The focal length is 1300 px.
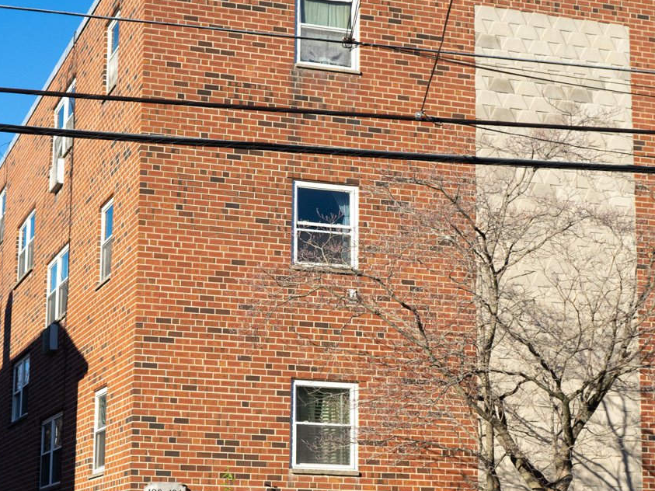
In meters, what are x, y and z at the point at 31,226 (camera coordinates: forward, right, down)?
(26.51, -6.09, -0.39)

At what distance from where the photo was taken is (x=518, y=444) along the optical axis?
18.0 metres

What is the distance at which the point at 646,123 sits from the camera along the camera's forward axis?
20.6m

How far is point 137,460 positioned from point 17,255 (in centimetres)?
1202

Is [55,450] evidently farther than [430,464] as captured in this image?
Yes

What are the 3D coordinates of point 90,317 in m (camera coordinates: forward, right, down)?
(20.28, -3.73, 1.13)

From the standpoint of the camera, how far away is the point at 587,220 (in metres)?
19.3

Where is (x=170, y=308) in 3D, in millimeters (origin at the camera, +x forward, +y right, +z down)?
(17606, -2136, 850)

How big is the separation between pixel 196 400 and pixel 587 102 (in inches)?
304

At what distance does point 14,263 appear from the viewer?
2803 centimetres

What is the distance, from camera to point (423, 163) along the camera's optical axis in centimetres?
1910

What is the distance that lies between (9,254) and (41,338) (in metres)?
5.20

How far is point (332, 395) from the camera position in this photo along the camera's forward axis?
59.7 ft

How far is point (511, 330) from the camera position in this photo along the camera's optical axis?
15.2 metres

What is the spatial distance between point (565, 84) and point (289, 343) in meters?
6.10

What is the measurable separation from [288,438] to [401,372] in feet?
5.99

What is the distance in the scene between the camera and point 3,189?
99.6 feet

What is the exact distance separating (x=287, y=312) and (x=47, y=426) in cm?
707

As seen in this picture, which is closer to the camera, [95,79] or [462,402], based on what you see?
[462,402]

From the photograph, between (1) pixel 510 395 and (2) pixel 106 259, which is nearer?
(1) pixel 510 395

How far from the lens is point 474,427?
59.8ft
